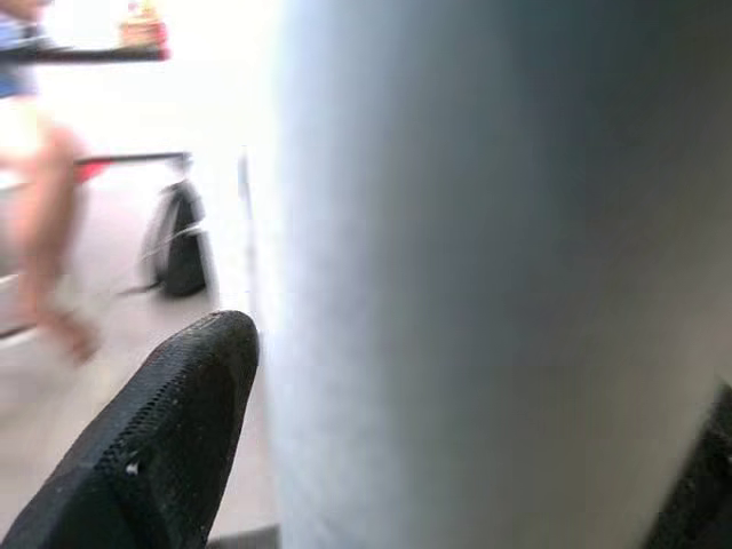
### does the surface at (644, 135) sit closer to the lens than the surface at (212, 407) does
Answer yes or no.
Yes

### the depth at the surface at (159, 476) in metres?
About 0.059 metres.

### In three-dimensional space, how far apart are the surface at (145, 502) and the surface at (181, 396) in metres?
It comes to 0.014 metres.

